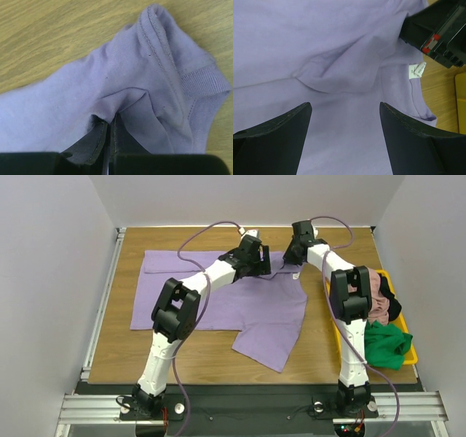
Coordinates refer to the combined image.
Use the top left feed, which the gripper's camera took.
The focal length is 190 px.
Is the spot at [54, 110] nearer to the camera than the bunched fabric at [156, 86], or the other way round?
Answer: The bunched fabric at [156, 86]
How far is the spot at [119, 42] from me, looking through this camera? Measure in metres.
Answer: 0.132 metres
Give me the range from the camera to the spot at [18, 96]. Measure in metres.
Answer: 0.188 metres
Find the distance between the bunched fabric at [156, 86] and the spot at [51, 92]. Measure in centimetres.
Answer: 9.5 centimetres
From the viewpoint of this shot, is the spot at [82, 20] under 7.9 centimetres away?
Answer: No
